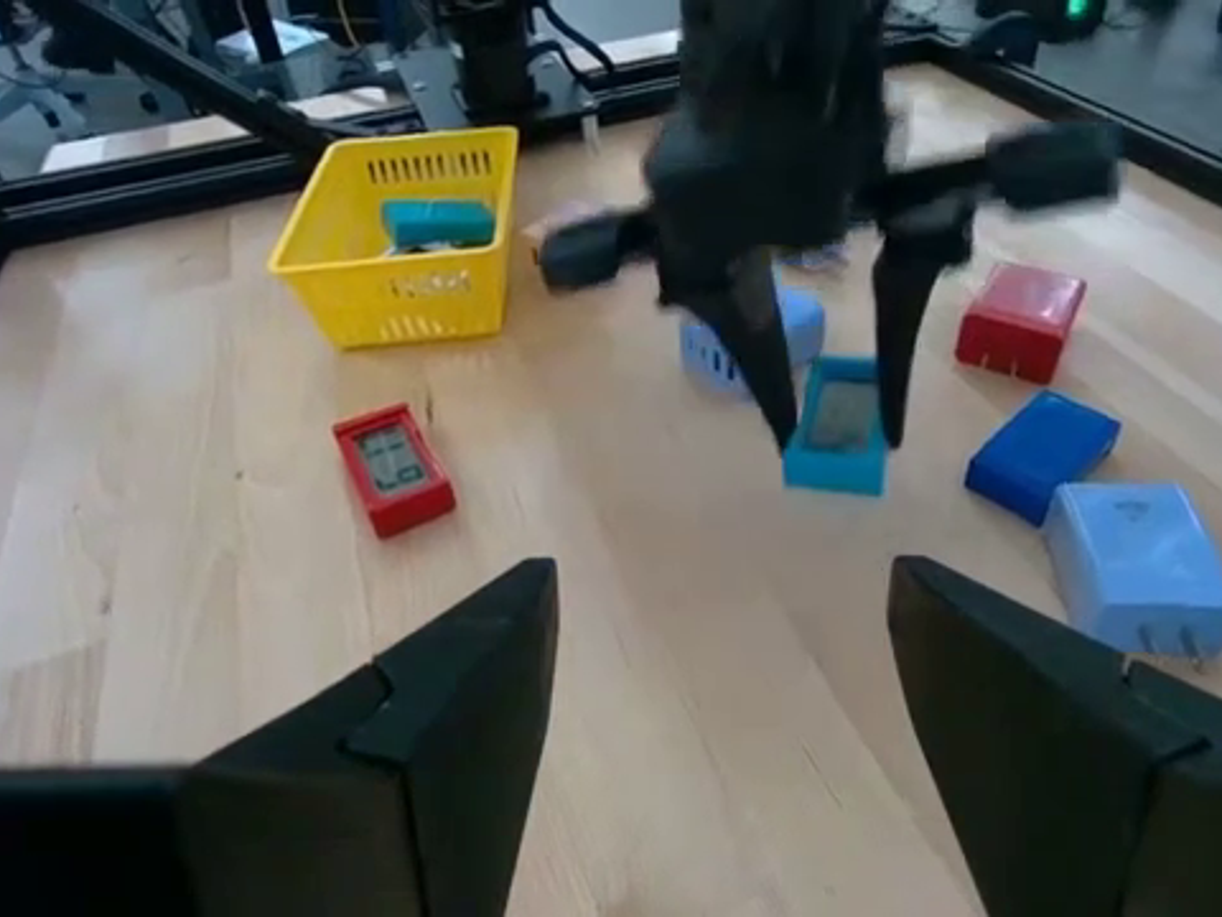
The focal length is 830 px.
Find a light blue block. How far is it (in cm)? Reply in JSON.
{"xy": [1144, 566], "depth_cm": 27.2}
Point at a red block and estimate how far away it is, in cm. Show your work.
Position in the image: (1017, 317)
Edge pixels: (971, 305), (1068, 337)
Size in pixels = √((1068 − 971)² + (337 − 305)²) = 102 px
Physical size ≈ 4.4 cm
Distance from the camera = focal length × physical size / size in pixels = 830 × 4.4 / 102 = 35.8 cm
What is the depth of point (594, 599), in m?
0.308
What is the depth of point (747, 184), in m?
0.205
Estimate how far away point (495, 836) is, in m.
0.080
